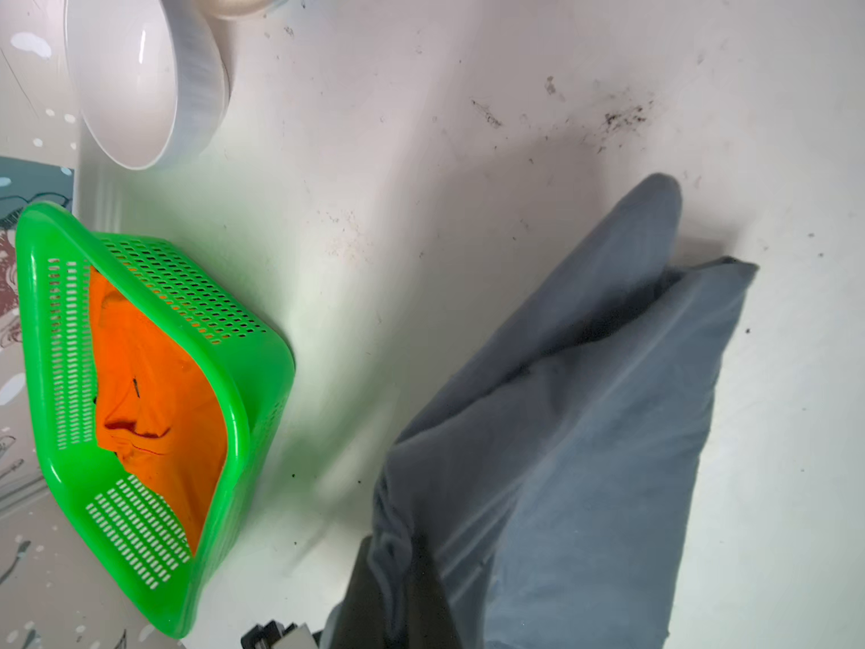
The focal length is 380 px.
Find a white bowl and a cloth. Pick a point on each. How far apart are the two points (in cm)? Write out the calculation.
White bowl: at (147, 69), depth ≈ 29.4 cm
Cloth: at (158, 409), depth ≈ 38.9 cm
Offset across the image ≈ 26.4 cm
Depth offset = 38.9 - 29.4 = 9.5 cm
Straight-line distance = sqrt(offset across the image^2 + depth offset^2) = sqrt(26.4^2 + 9.5^2) = 28.1 cm
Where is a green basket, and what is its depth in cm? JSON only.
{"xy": [123, 521], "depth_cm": 43.9}
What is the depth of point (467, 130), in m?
0.218
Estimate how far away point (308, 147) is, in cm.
27.1
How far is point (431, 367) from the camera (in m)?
0.271
